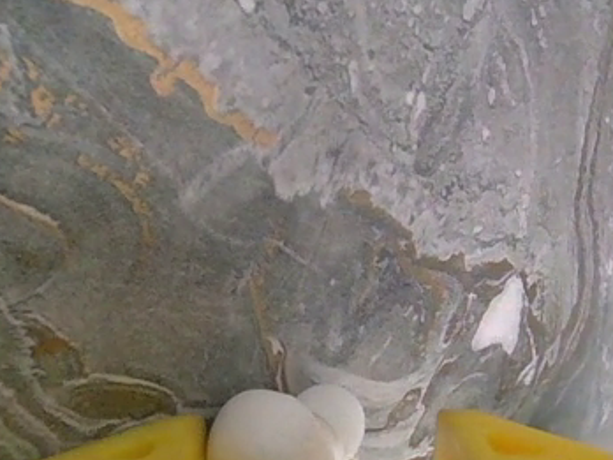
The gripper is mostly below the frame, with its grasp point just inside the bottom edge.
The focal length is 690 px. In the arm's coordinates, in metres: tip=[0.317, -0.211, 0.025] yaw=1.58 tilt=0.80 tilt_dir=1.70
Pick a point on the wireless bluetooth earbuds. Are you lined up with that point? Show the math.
Wireless bluetooth earbuds: pixel (270, 459)
Going straight down, the gripper lands at: (316, 448)
Offset right in the image ≈ -0.007 m
Offset up in the image ≈ 0.002 m
Image right, in the arm's axes = (cos(yaw), sin(yaw)) = (cos(1.58), sin(1.58)) = (-0.009, 1.000)
Image up, in the arm's axes = (-sin(yaw), cos(yaw)) = (-1.000, -0.009)
Move = offset right * image right + offset up * image up = -0.007 * (-0.009, 1.000) + 0.002 * (-1.000, -0.009) = (-0.002, -0.007) m
Target = tip + move = (0.317, -0.211) + (-0.002, -0.007) = (0.315, -0.218) m
Length of the move = sqrt((-0.002)^2 + (-0.007)^2) = 0.007 m
Lined up (within 0.02 m)? 0.007 < 0.02, so yes
